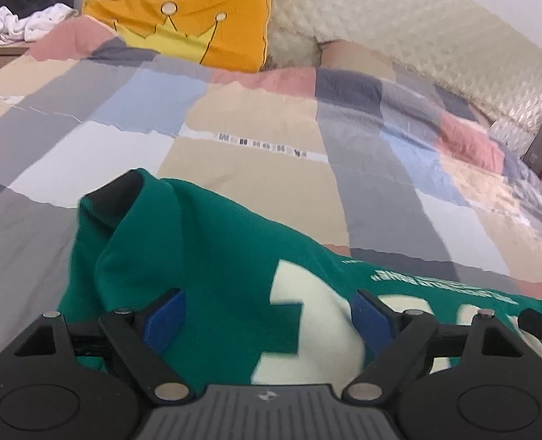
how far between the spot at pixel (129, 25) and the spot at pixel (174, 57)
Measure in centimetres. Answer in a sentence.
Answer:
In the real scene, the spot at pixel (129, 25) and the spot at pixel (174, 57) are separated by 23.6 cm, point to point.
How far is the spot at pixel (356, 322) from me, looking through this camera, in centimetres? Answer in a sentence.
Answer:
Looking through the camera, the spot at pixel (356, 322) is about 13.4 cm away.
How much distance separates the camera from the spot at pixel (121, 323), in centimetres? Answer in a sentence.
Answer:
The spot at pixel (121, 323) has a depth from the camera of 8.9 cm.
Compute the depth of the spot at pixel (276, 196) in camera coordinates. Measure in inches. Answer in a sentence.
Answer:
Looking through the camera, the spot at pixel (276, 196) is about 15.5 in away.
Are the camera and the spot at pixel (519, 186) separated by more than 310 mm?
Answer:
Yes.
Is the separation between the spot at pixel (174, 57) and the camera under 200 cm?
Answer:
Yes.
